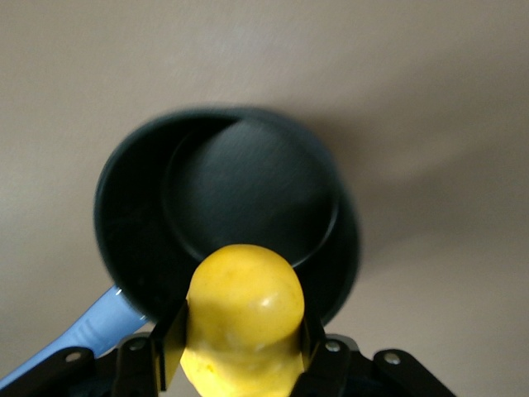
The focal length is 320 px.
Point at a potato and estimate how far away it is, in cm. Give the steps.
Pixel: (243, 318)
Opposite edges: (186, 320), (302, 320)
Size in the image = 302 − 186 = 116 px
Physical size ≈ 5.3 cm
Distance = focal length × physical size / size in the image = 320 × 5.3 / 116 = 14.6 cm
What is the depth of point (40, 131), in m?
0.29
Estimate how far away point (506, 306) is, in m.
0.28
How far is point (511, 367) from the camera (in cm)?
29.5
